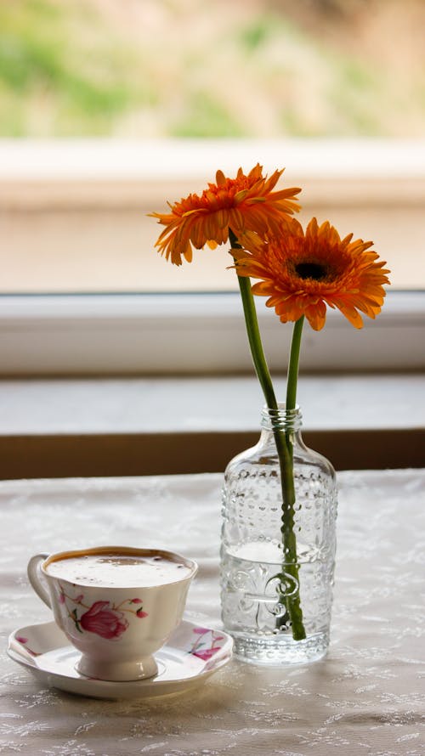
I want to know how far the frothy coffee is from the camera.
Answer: ~91.7 cm
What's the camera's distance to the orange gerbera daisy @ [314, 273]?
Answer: ~89.6 cm
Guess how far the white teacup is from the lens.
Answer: ~87.2 cm
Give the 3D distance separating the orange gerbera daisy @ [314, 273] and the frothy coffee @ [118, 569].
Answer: ~19.7 cm
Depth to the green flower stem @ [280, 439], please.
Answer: ~93.9 cm
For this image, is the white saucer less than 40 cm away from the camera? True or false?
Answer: false
